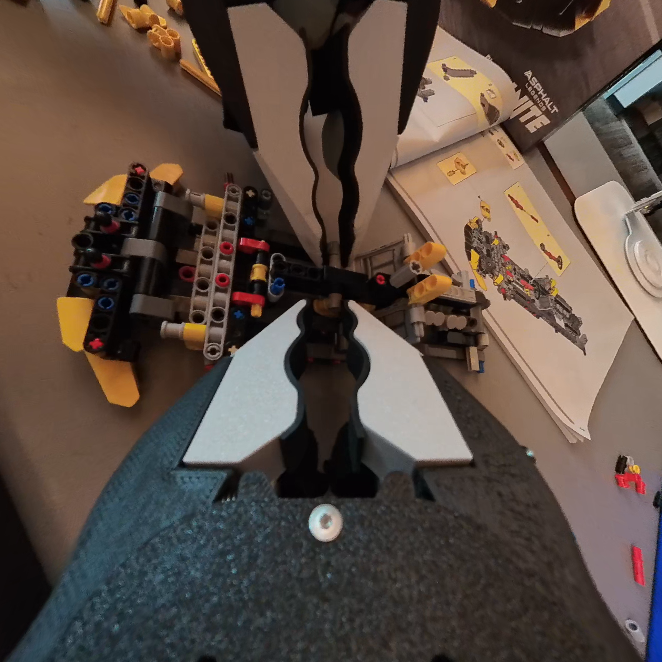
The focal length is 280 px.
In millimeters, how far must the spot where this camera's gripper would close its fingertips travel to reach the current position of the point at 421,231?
114

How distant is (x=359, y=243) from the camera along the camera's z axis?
0.15m

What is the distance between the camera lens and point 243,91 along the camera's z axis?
0.10 m

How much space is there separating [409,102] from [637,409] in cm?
34.5

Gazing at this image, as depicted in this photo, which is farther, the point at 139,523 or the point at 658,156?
the point at 658,156

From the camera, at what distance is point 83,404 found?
0.379 ft

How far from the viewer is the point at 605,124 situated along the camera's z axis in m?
2.19

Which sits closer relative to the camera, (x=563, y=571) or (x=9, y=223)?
(x=563, y=571)

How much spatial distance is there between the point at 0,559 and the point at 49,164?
0.16 metres

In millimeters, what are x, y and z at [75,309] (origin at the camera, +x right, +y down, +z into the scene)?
(-100, -8, 109)

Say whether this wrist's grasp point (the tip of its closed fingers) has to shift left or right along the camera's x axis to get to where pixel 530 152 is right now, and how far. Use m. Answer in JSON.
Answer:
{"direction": "right", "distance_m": 0.226}

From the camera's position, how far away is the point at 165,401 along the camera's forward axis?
0.415ft

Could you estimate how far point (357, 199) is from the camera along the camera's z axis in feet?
0.43

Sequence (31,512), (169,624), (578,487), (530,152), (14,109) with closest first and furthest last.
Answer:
(169,624), (31,512), (14,109), (578,487), (530,152)

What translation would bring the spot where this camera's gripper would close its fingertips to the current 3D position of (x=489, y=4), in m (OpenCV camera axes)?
(0.150, -0.292, 0.109)

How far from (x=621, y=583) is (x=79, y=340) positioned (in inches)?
14.55

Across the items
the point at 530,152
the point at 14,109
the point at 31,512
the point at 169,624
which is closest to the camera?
the point at 169,624

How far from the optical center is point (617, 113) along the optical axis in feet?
7.73

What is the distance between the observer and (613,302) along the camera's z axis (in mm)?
295

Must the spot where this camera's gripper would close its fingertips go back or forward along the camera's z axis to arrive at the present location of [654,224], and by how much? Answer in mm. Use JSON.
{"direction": "forward", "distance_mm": 1720}

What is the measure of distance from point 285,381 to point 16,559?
0.361 ft

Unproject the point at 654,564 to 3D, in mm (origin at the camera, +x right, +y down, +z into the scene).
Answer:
(258, 185, 221)

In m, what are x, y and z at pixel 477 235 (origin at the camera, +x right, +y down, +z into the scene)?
(0.124, -0.081, 0.236)

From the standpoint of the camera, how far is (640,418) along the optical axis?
10.39 inches

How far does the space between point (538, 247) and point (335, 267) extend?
0.24 m

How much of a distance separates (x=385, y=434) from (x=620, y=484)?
28.7 cm

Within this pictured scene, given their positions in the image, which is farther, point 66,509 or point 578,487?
point 578,487
